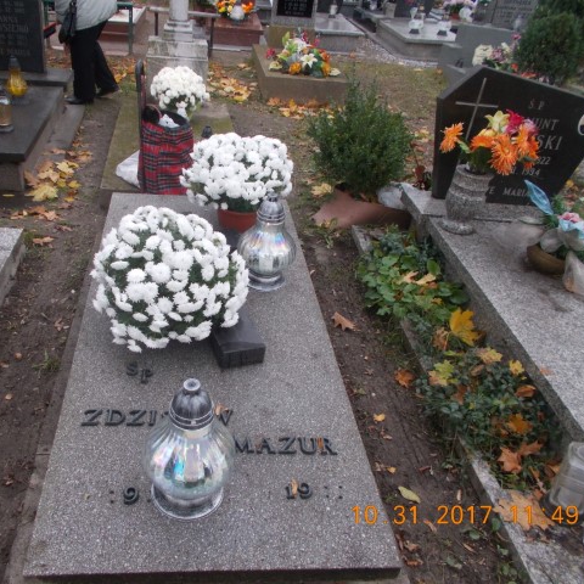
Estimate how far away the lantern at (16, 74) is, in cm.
389.7
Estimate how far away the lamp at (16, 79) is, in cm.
389.7
